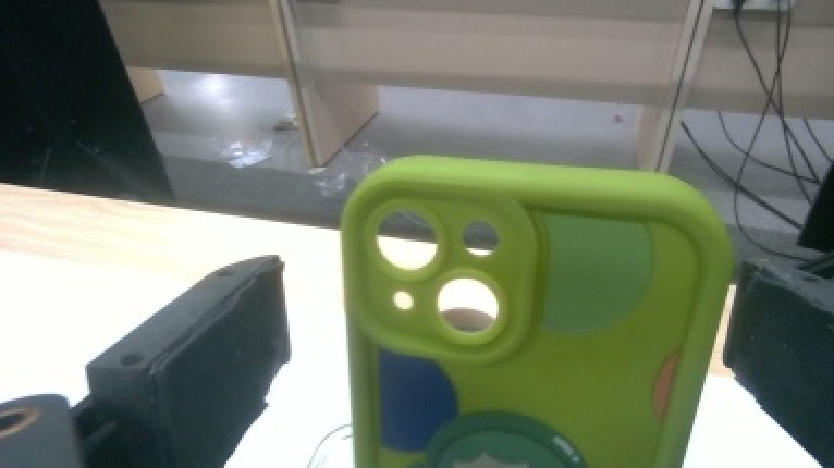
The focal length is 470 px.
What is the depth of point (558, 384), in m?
0.102
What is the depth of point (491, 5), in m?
1.318
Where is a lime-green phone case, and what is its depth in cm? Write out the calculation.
Location: (545, 340)
Endpoints: (349, 329), (717, 329)
Span in pixels = 717 - 349 = 368 px
True span ≈ 7.6 cm
Depth = focal length × true span / span in pixels = 470 × 7.6 / 368 = 9.7 cm
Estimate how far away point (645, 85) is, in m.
1.359
